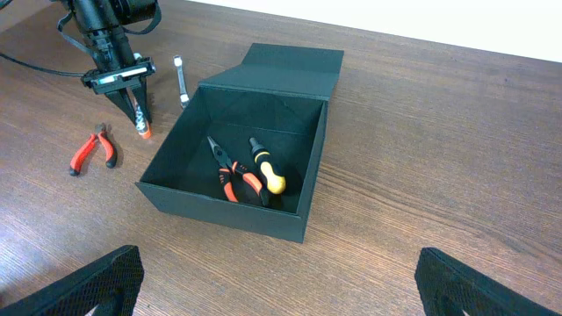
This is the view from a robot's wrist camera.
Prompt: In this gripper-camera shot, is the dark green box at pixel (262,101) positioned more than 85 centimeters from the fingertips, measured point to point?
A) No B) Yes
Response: A

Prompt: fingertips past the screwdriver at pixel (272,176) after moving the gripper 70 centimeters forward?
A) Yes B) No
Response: A

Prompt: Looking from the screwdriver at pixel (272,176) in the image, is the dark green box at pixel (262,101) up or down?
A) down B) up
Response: B

